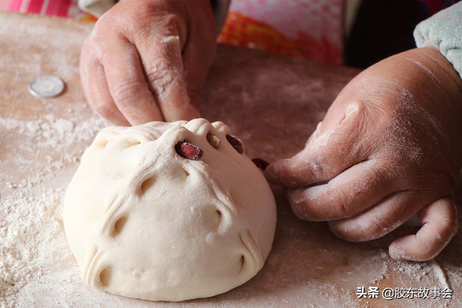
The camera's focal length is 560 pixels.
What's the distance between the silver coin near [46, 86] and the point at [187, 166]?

About 0.188 m.

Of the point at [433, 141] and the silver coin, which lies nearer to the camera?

The point at [433, 141].

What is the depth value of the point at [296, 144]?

About 0.429 m.

